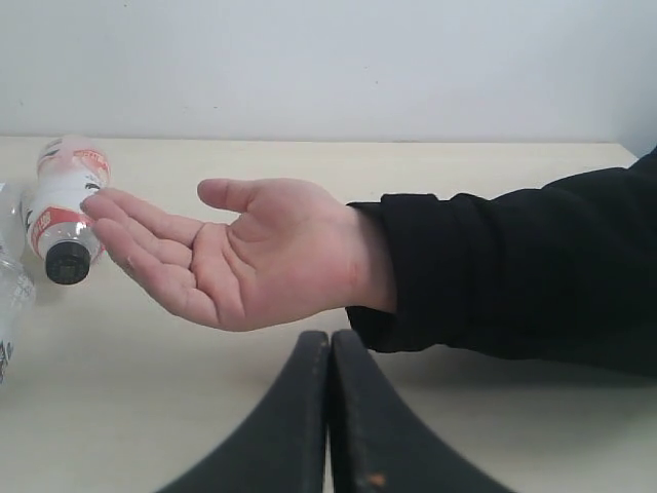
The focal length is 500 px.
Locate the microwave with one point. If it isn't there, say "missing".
missing
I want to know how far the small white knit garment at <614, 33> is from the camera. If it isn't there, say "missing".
missing
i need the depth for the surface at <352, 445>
73 mm
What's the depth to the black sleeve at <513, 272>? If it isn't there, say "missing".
260 mm
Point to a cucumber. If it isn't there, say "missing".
missing
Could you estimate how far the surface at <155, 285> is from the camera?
243 mm
